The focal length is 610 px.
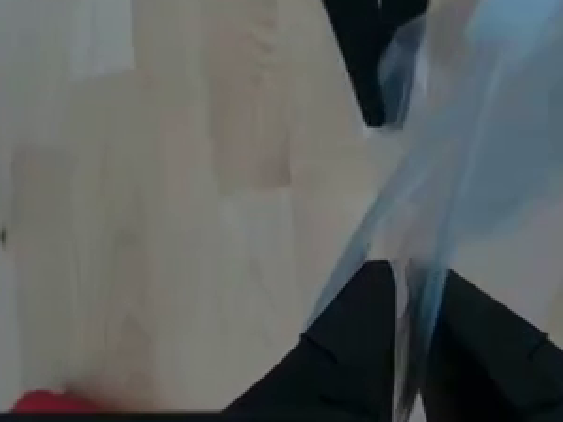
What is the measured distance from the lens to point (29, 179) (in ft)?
1.215

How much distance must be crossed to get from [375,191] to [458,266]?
0.054m

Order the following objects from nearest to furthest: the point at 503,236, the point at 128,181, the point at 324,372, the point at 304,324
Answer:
the point at 324,372
the point at 503,236
the point at 304,324
the point at 128,181

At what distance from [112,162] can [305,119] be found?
0.377 ft

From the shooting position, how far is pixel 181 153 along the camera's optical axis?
33.7 centimetres

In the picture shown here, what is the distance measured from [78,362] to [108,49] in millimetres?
176

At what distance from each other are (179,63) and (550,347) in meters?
0.299

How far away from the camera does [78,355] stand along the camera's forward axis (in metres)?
0.357

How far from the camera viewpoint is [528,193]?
27.5 cm

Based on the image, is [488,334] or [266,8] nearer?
[488,334]

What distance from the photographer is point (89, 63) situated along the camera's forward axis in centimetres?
35.9

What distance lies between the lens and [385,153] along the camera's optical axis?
0.982 ft

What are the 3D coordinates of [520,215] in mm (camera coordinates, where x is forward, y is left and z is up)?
(277, -111, -2)

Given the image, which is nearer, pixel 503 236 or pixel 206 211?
pixel 503 236

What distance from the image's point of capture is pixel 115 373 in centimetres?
34.9

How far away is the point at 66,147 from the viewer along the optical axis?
0.362 metres

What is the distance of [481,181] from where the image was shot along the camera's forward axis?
283 millimetres

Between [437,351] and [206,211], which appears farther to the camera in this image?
[206,211]

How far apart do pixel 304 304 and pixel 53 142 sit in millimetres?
175

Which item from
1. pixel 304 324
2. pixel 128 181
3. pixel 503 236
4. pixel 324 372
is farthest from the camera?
pixel 128 181

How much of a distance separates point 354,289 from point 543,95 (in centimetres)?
22.3

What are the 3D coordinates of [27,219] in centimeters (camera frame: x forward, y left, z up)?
(37.0, 14.6, -0.4)

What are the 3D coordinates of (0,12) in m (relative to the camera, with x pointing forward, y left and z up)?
(0.381, 0.169, 0.121)
